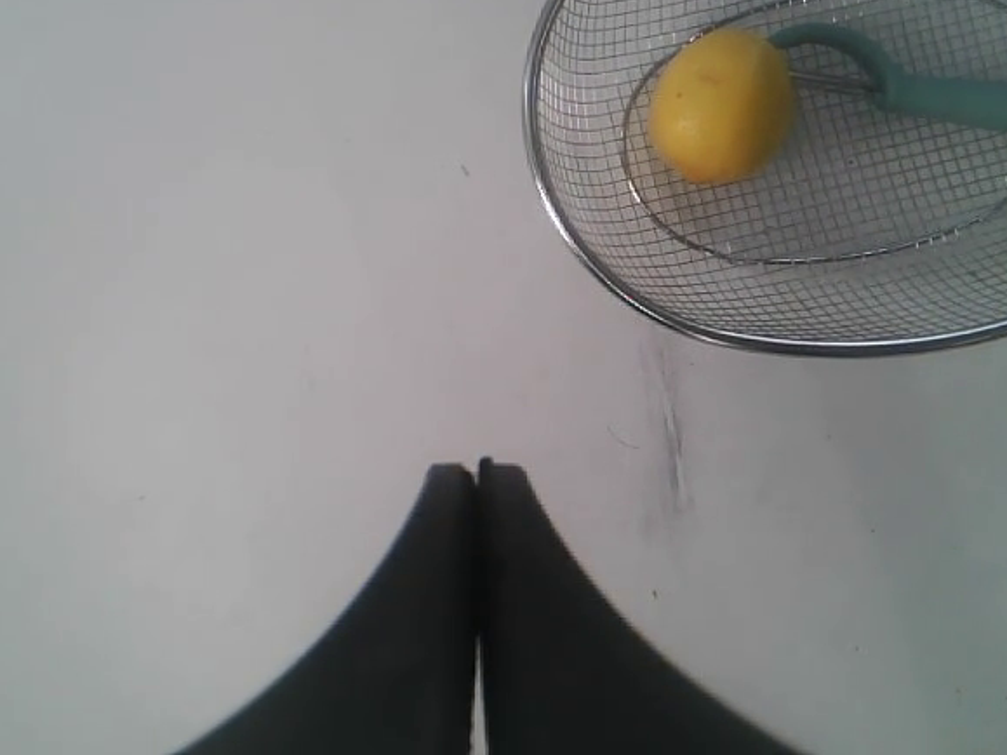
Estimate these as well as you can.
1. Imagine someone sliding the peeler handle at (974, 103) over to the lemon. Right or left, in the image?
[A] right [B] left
[B]
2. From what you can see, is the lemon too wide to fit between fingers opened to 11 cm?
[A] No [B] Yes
[A]
